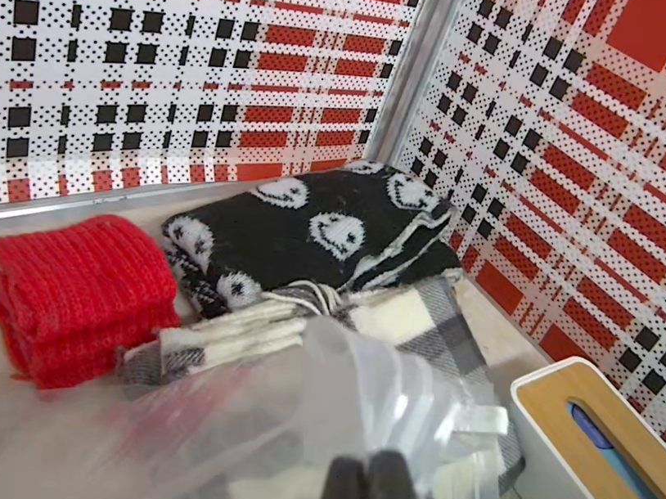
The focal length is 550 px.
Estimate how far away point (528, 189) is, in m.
0.70
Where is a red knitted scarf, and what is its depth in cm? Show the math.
Location: (76, 294)
Edges: (58, 229), (110, 373)
Apparent span = √((110 − 58)² + (373 − 229)²) = 153 px
Physical span ≈ 11.9 cm
Depth = focal length × physical span / apparent span = 550 × 11.9 / 153 = 42.8 cm
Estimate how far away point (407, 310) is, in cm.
46.7
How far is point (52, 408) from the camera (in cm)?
38.6
